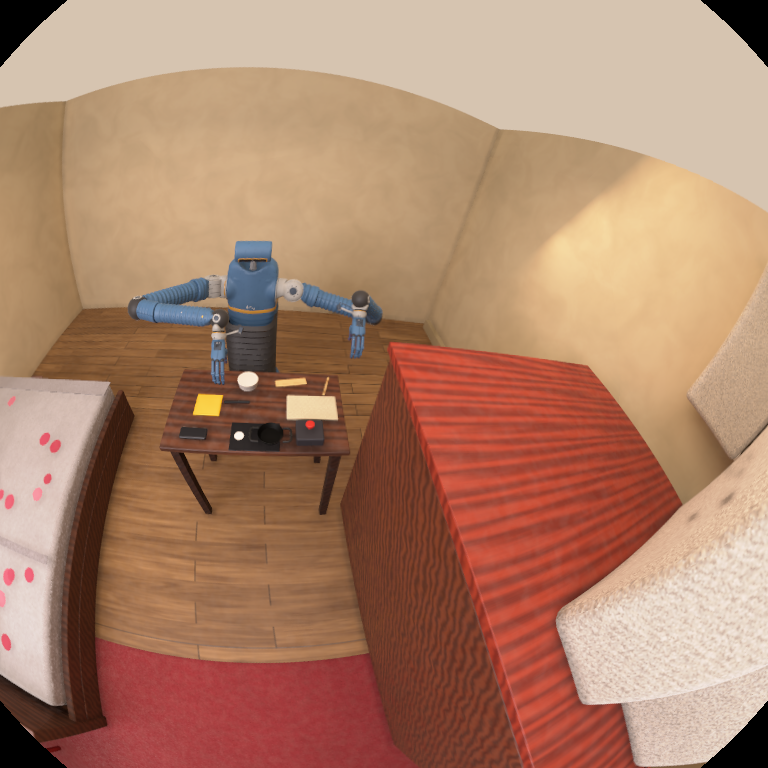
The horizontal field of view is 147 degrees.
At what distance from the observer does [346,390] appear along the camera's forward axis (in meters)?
2.69

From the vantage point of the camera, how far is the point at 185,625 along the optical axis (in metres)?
1.00

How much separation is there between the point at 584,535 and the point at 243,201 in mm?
3457

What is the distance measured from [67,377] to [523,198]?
4640 millimetres

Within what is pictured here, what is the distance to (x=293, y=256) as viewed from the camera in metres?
2.95

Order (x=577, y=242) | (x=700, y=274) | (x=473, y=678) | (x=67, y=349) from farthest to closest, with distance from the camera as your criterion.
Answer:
(x=67, y=349)
(x=577, y=242)
(x=700, y=274)
(x=473, y=678)

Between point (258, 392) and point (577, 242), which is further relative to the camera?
point (577, 242)

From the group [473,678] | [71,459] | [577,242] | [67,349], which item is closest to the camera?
[473,678]

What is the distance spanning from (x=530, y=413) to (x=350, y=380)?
6.558 ft

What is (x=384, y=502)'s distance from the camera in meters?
1.06

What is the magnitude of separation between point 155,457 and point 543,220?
3.48 meters

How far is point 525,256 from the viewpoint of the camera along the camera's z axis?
2.20 m

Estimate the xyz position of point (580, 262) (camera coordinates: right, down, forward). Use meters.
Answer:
(1.376, -0.851, 1.668)

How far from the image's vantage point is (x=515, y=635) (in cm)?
42.7

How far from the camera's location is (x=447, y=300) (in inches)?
136.13

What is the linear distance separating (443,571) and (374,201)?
3146 millimetres

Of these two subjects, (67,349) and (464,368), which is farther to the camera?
(67,349)

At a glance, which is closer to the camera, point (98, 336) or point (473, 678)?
point (473, 678)

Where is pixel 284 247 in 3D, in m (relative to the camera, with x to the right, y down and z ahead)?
(-1.061, -1.455, 2.852)

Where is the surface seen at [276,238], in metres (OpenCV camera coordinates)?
(-1.128, -1.527, 2.758)

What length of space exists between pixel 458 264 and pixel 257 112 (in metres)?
2.72

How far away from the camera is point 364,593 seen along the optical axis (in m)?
1.29

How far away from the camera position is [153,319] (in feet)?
3.38
